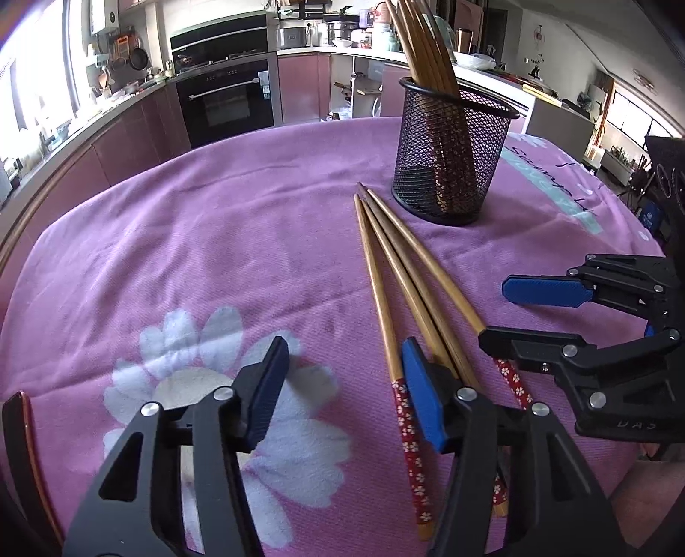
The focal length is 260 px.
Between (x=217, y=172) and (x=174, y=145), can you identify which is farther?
(x=174, y=145)

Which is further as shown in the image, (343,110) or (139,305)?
(343,110)

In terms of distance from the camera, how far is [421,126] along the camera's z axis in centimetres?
14.4

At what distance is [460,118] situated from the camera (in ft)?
0.403

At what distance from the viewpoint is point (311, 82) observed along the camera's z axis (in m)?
1.726

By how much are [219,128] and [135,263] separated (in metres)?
2.168

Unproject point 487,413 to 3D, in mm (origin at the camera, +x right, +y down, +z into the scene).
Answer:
(42, 40, 62)

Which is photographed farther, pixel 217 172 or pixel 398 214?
pixel 217 172

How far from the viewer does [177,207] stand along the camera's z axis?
0.191 meters

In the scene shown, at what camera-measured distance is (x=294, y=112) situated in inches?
74.82

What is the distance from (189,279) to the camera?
145 millimetres

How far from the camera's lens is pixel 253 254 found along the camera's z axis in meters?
0.160

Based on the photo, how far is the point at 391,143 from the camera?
26.2 centimetres

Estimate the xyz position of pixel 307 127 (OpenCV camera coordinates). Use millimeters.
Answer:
(-42, -173, 267)

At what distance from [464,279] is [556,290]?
0.196 ft

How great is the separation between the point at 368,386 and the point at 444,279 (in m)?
0.076

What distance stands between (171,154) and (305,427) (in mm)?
2054
